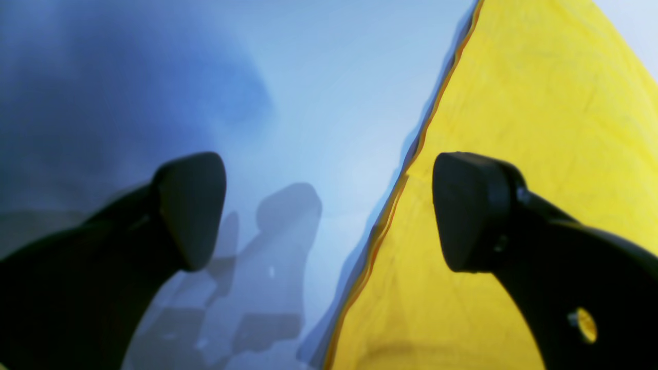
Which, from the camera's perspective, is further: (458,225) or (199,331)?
(199,331)

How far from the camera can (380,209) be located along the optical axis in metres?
0.191

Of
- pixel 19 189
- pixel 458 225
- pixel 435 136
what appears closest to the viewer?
pixel 458 225

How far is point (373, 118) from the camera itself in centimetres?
19.4

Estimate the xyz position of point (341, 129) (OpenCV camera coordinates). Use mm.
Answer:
(4, -40, 188)

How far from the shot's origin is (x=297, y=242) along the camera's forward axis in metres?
0.177

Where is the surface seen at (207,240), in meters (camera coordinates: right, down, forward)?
(-0.039, 0.016, 0.086)

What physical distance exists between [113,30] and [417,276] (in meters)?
0.243

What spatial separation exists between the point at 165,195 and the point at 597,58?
36.9cm

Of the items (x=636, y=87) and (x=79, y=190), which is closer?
(x=79, y=190)

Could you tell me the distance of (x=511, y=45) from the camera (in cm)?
23.1

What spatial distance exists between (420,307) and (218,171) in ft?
0.537

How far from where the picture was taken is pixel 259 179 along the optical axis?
0.174 m

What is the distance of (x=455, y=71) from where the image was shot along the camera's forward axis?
213 millimetres

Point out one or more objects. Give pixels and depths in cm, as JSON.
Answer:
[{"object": "hem", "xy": [412, 160], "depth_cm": 19.9}, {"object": "yellow cloth", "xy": [540, 103], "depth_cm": 23.6}]

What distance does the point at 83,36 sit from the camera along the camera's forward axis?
0.511 ft

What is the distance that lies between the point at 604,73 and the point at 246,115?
33.1cm

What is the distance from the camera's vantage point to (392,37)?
202 millimetres
